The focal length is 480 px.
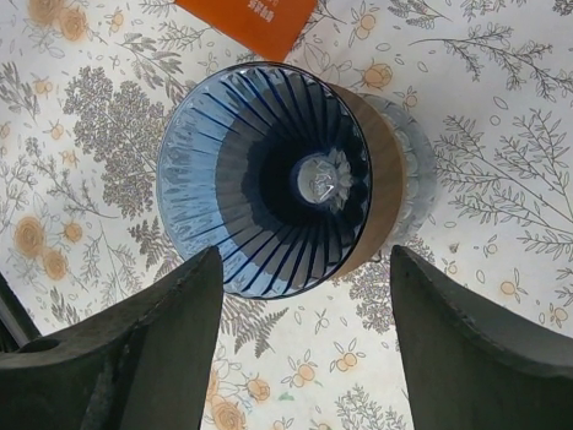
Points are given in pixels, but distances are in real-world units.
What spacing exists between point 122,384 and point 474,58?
0.298 m

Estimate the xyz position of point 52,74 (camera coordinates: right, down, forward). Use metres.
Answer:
(-0.216, -0.130, 0.446)

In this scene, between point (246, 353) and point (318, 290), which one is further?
point (246, 353)

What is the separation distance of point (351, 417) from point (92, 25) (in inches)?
15.32

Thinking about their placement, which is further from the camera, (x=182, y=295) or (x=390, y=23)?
(x=390, y=23)

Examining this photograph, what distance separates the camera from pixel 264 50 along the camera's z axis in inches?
12.77

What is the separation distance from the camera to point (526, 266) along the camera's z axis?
0.972 feet

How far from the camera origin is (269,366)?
14.73 inches

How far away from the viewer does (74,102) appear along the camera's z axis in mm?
437

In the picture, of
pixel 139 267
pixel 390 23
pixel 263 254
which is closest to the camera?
pixel 263 254

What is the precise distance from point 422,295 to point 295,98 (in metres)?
0.121

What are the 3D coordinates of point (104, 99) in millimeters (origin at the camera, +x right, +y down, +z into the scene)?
(-158, -101, 422)

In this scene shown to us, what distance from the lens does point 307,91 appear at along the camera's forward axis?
0.191m

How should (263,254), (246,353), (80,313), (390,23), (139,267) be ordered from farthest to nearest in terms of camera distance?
(80,313) → (139,267) → (246,353) → (390,23) → (263,254)

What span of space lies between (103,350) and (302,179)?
0.194 m

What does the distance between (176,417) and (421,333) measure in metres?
0.055

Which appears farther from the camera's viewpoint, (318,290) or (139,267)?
(139,267)

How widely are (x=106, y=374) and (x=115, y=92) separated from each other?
0.392 m

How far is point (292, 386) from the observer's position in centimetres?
36.7

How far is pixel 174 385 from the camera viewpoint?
0.098 m

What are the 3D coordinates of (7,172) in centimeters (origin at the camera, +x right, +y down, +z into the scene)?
(-27.1, -4.2, 47.6)

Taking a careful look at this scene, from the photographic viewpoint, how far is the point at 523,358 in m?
0.063

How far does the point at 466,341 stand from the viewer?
0.250 feet
